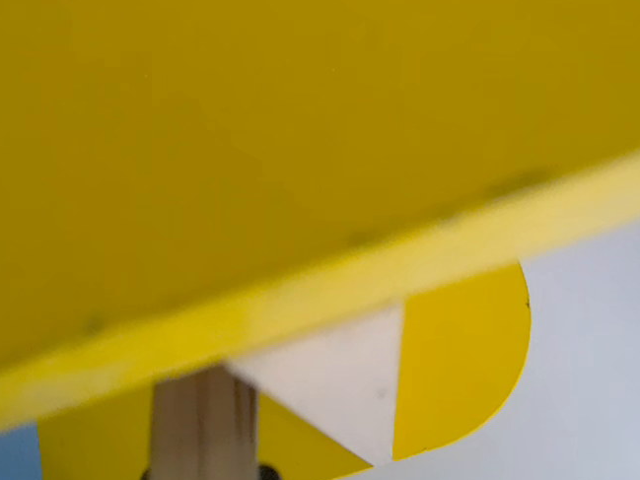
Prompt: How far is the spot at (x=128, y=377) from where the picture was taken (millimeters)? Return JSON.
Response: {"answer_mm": 42}

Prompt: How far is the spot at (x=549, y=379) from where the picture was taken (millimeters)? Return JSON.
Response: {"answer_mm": 664}

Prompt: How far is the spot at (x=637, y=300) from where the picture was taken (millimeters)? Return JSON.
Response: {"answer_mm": 671}

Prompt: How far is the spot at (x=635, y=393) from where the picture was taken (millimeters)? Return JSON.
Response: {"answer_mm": 660}

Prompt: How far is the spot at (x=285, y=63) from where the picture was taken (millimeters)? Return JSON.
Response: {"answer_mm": 38}

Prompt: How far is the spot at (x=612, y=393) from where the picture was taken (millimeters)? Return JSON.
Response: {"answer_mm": 661}

